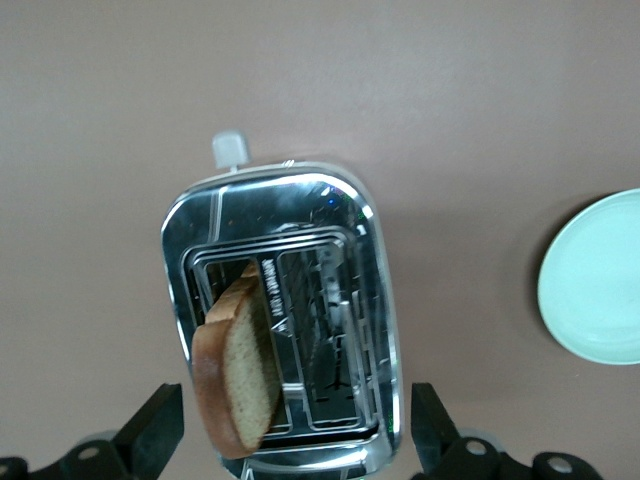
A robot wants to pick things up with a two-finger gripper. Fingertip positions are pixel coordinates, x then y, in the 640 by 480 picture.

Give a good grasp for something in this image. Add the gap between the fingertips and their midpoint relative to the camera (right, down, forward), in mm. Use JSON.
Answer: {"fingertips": [[185, 363], [274, 401]], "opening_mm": 64, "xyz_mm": [-62, 92, 258]}

